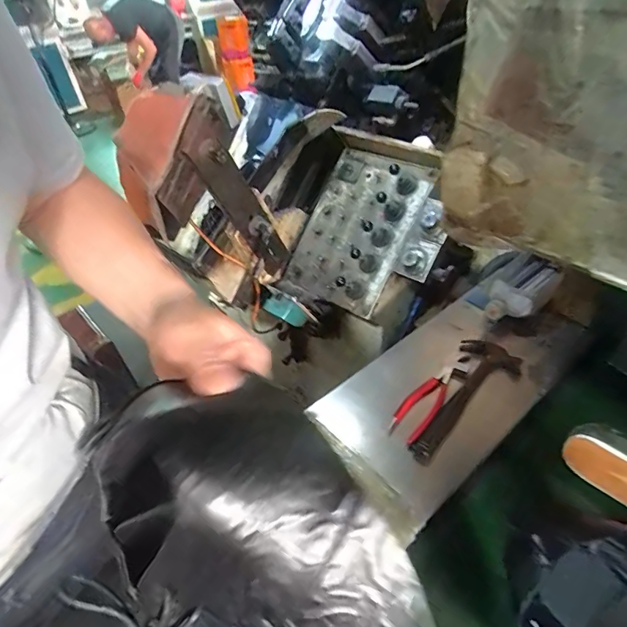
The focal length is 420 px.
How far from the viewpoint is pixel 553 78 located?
0.766ft

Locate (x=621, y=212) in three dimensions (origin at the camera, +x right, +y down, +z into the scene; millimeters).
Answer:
(177, -58, 242)

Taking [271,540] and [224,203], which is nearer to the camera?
[271,540]

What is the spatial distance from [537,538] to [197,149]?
2.267ft

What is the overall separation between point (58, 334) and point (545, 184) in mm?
386

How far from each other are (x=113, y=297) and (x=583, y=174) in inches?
13.74

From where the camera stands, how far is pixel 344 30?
835mm

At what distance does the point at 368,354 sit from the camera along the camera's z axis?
40.01 inches

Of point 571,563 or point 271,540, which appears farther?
point 571,563

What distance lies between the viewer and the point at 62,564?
0.371 metres

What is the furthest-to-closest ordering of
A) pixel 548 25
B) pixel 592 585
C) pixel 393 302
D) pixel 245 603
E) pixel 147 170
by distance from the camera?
pixel 393 302, pixel 147 170, pixel 592 585, pixel 548 25, pixel 245 603

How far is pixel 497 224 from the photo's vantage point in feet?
0.989

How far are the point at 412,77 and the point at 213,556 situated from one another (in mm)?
1172

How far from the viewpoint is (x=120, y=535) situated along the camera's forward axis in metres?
0.235

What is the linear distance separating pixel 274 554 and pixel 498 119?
0.929 ft

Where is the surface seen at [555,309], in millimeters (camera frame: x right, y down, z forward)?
(461, -8, 802)

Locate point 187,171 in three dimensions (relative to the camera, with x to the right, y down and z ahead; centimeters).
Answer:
(-21.0, -23.7, 70.4)

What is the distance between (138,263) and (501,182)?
280 millimetres

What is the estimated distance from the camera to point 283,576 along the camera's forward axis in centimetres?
20.3

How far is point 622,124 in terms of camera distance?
0.219 meters

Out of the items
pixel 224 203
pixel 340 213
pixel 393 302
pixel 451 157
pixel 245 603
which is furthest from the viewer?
pixel 393 302

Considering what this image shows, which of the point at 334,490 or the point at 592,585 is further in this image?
the point at 592,585

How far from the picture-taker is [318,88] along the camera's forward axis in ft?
3.423
